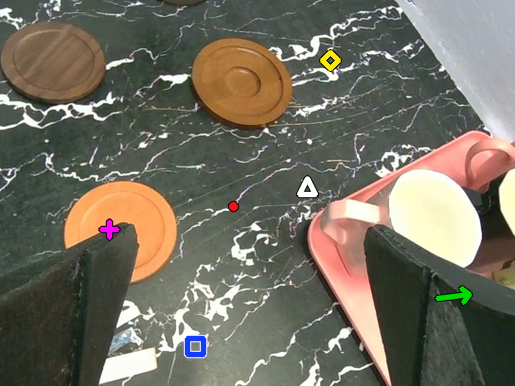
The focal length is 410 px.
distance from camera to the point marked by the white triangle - 42.3 cm
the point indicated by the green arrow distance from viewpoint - 8.0 cm
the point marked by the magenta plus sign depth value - 13.7 cm
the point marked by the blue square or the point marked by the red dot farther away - the point marked by the red dot
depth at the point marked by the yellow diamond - 49.4 cm
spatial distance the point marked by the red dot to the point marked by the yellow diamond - 23.0 cm
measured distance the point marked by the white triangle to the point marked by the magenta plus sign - 30.4 cm
